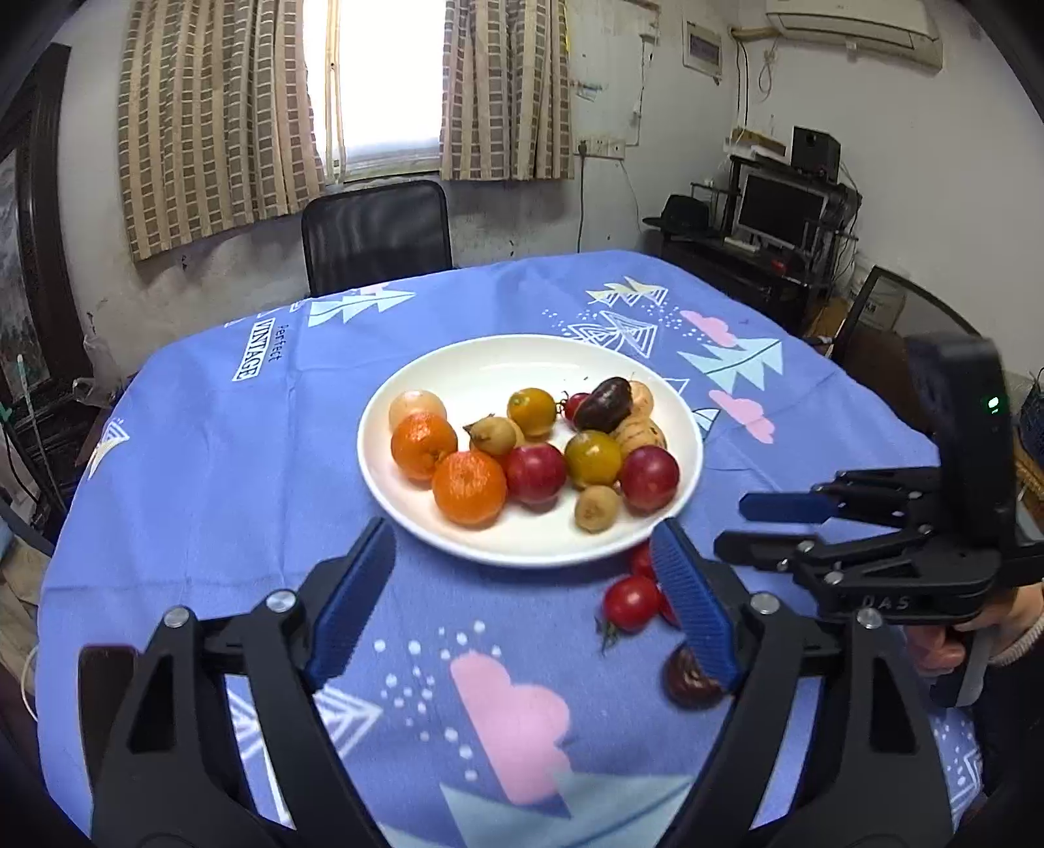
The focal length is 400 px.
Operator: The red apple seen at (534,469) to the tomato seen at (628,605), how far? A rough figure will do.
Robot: 10 cm
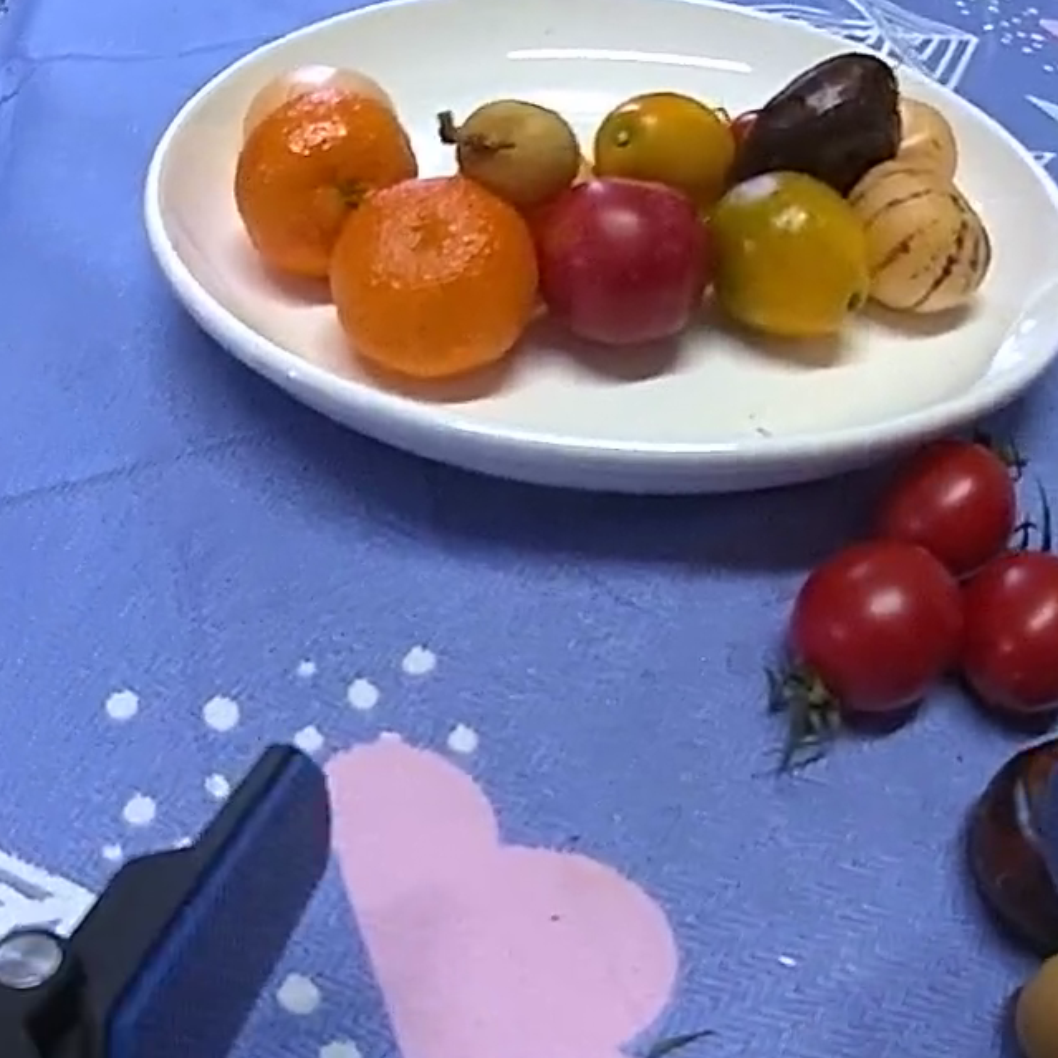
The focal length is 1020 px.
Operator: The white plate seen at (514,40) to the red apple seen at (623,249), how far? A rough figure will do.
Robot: 16 cm
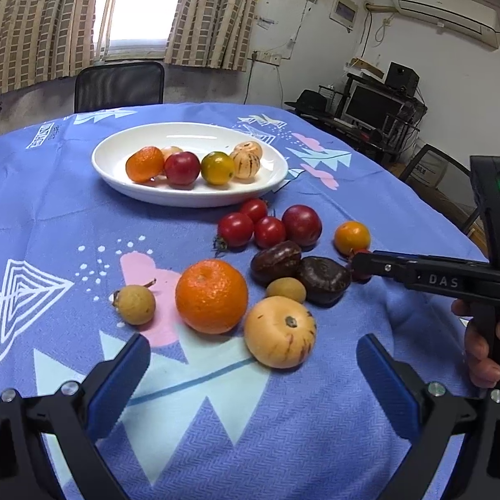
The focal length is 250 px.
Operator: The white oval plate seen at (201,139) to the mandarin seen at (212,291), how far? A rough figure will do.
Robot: 32 cm
